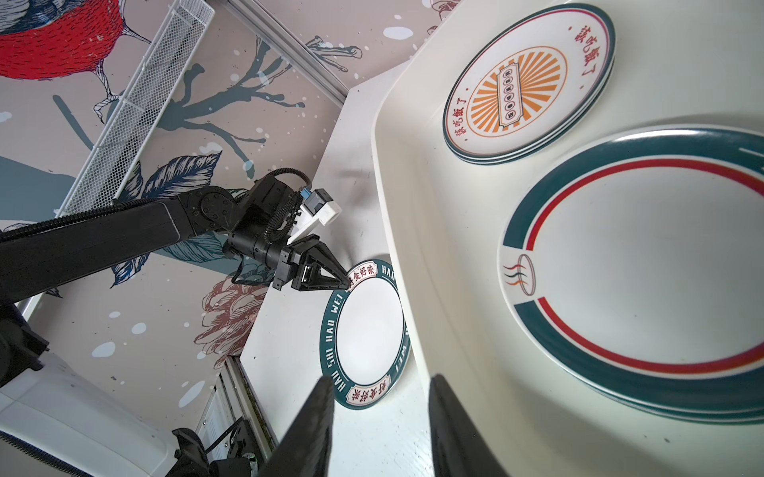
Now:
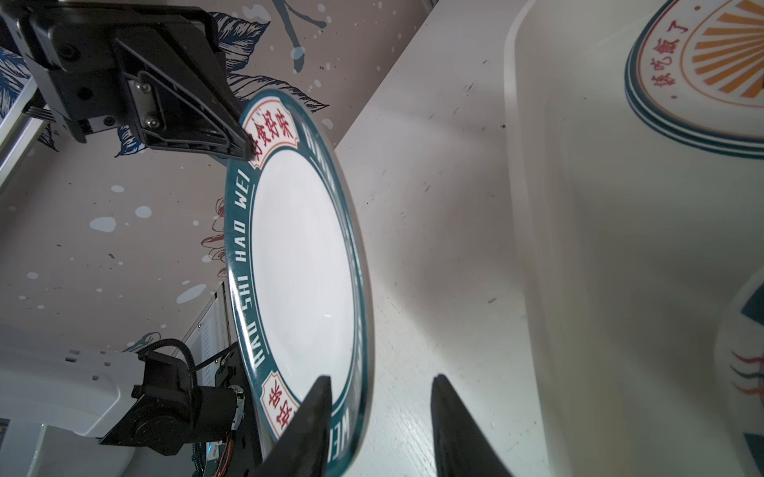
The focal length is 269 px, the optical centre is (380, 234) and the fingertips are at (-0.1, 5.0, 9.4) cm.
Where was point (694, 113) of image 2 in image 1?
[475, 146]
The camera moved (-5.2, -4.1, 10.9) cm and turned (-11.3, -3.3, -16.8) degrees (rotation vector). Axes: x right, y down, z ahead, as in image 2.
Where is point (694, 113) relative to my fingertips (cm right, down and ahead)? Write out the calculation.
Same point in image 1: (475, 146)
Lens distortion: small
Without the rotation = (475, 146) rotated by (11.3, 3.3, 16.8) degrees = (533, 118)
Shift in x = 533 − 694 = -161 px
Pixels from centre = 533 − 380 = 153 px
Depth = (focal length × move right − pixels from centre × move ahead) ÷ shift = (269 × (-5.2) − 153 × 10.9) ÷ (-161) = (-1398.8 − 1667.7) ÷ (-161) = -3066.5 ÷ (-161) = 19.0 cm
Right of the camera ≈ 22.3 cm
Down from the camera ≈ -8.1 cm
Offset = (right, down, depth) − fingertips = (22.3, -8.1, 19.0) − (-0.1, 5.0, 9.4) = (22.4, -13.1, 9.6) cm
Between the fingers? no
